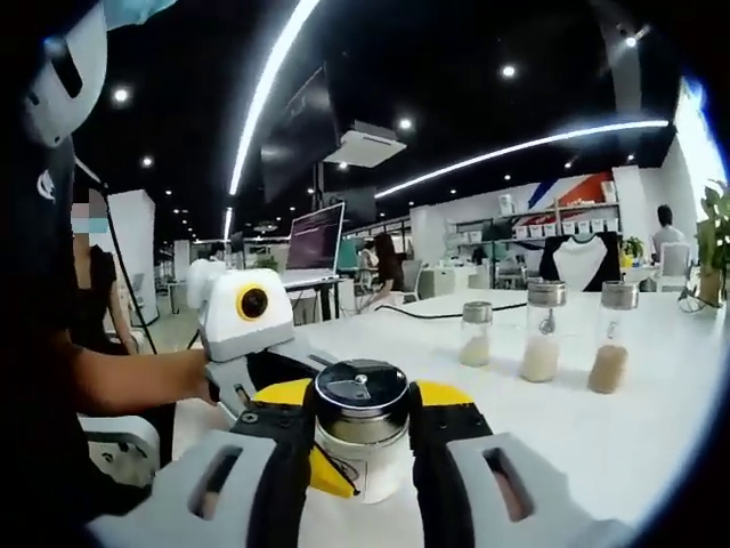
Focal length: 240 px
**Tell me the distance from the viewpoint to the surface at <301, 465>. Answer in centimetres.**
~5 centimetres

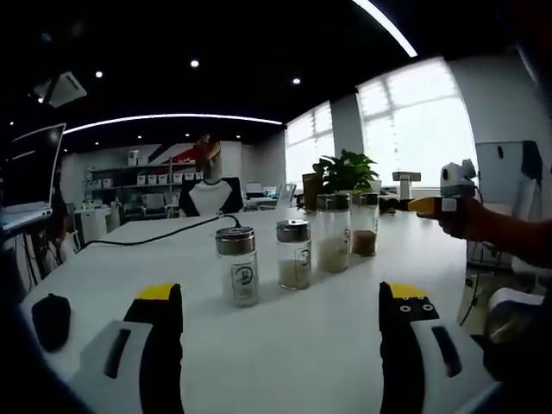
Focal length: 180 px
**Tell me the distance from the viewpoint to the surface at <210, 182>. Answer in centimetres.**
~125 centimetres

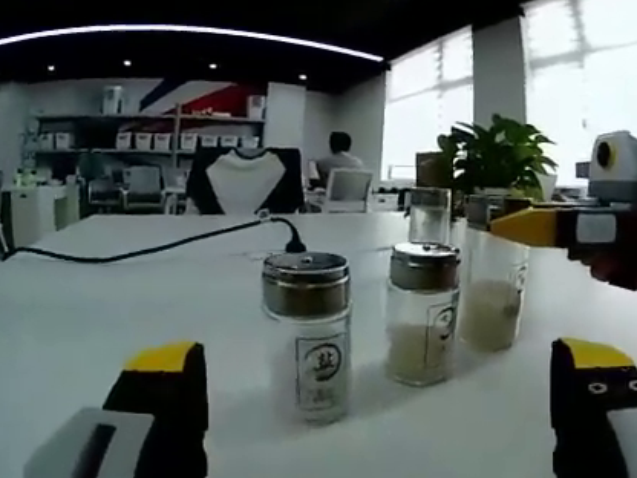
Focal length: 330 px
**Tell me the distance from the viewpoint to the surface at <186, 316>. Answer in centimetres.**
~29 centimetres

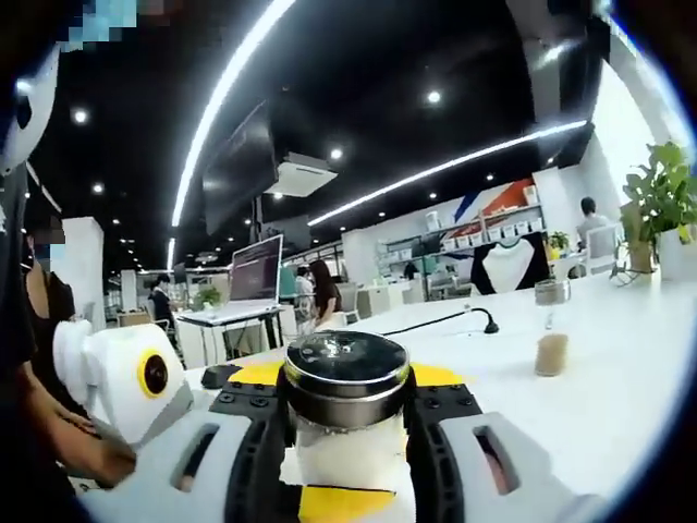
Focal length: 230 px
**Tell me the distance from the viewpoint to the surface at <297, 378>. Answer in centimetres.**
~8 centimetres

